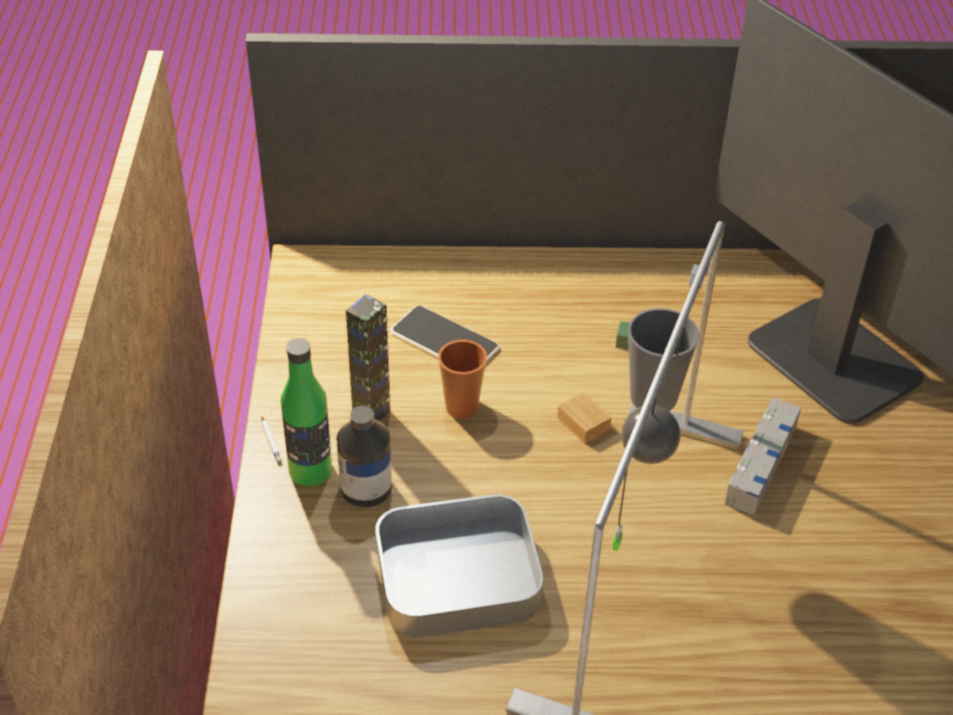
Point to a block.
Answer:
[583,417]

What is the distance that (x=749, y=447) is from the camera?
187.5 centimetres

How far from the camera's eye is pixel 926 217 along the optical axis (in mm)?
1783

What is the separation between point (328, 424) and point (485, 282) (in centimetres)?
45.4

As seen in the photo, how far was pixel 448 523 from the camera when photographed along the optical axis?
1.819 meters

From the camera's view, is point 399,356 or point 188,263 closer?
point 399,356

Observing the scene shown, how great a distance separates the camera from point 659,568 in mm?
1778

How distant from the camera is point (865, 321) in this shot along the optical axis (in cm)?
211.8

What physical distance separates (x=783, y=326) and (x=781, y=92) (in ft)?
1.204

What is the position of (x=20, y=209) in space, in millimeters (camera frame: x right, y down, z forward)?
(-1086, -352, 3321)

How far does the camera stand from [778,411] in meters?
1.924

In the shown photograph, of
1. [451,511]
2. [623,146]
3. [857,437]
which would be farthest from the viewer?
[623,146]

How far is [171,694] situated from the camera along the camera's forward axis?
208.5 centimetres

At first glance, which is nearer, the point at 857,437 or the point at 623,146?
the point at 857,437

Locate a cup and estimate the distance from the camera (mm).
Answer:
(462,376), 1887 mm

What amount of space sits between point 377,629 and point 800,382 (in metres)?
0.726

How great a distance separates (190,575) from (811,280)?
1.089 metres

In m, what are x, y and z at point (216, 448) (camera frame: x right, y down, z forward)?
(-0.460, 0.160, 2.465)

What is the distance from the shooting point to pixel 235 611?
67.71 inches
